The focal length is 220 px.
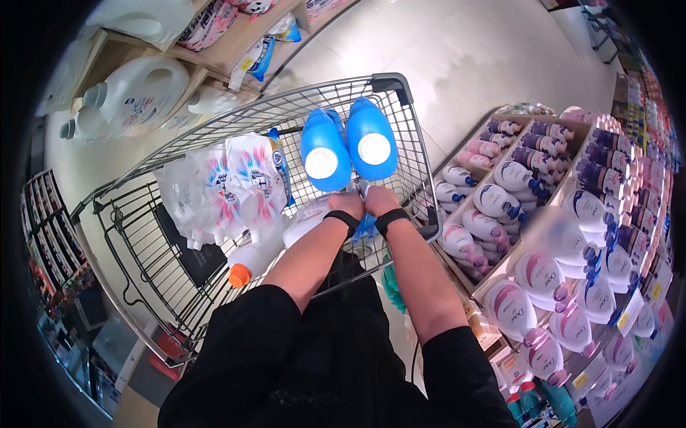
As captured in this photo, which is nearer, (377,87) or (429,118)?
(377,87)

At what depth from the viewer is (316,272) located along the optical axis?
0.320 meters

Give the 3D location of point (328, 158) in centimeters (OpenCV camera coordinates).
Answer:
(-4.6, -11.6, 38.5)

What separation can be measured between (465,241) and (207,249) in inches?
33.58

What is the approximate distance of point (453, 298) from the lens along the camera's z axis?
10.40 inches

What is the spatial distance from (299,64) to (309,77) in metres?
0.110

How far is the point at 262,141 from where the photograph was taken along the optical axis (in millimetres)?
528

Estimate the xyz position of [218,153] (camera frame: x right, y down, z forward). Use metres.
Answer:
(-0.369, -0.189, 0.496)

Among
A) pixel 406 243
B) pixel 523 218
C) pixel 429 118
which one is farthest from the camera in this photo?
pixel 429 118

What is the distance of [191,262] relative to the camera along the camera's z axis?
498 mm

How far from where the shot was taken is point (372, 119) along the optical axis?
0.409m

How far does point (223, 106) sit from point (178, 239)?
58.6 centimetres

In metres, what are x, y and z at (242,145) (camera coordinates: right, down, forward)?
(-0.275, -0.192, 0.470)

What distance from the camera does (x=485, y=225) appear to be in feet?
2.265

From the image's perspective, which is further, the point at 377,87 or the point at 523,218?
the point at 523,218

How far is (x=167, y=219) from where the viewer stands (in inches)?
17.66

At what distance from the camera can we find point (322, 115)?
434mm

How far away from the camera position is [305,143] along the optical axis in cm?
43.1

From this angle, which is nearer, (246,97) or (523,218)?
(523,218)

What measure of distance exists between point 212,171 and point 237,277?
283 mm

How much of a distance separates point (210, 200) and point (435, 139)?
3.738ft

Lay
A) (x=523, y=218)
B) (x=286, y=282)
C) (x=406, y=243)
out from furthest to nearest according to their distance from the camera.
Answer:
(x=523, y=218) → (x=406, y=243) → (x=286, y=282)

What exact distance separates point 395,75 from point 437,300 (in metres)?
0.377
